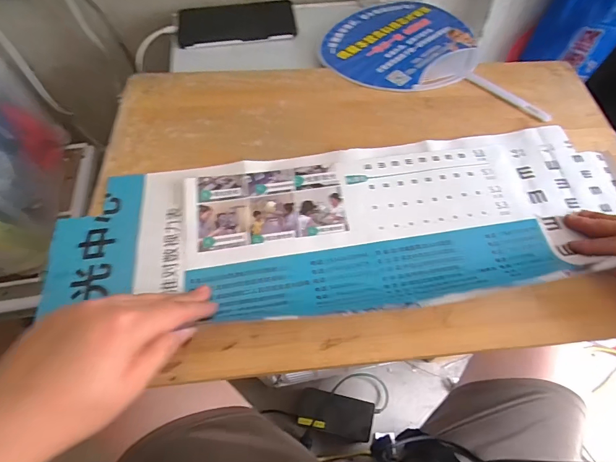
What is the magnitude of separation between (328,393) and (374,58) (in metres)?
0.701

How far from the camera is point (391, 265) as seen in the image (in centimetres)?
33.2

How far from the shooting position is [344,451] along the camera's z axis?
81.9 cm

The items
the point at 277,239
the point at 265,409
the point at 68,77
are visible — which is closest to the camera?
the point at 277,239

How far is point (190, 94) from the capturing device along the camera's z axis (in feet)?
1.518

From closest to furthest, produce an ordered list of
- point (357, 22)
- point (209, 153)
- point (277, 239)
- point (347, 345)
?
point (347, 345)
point (277, 239)
point (209, 153)
point (357, 22)

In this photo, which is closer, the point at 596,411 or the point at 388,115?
the point at 388,115

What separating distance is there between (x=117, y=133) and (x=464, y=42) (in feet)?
1.488

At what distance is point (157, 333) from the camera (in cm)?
26.4

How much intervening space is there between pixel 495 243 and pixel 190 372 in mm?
288

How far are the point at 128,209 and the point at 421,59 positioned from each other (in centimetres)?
39.4

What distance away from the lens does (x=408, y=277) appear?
0.324 m

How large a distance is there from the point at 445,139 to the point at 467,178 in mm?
57

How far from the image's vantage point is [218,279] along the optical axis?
342mm

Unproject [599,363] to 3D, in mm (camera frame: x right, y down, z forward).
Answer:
(774, 354, 893)

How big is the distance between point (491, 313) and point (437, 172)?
154 mm

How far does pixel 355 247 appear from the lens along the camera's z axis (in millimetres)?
343

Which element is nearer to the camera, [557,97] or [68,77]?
[557,97]

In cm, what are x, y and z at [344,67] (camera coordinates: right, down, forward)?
(5.0, -21.2, 47.8)

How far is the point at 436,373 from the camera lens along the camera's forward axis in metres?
0.901

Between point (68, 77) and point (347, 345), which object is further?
point (68, 77)

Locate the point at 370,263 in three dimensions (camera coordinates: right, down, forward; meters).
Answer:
(0.059, 0.030, 0.334)

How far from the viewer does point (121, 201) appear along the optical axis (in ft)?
1.279
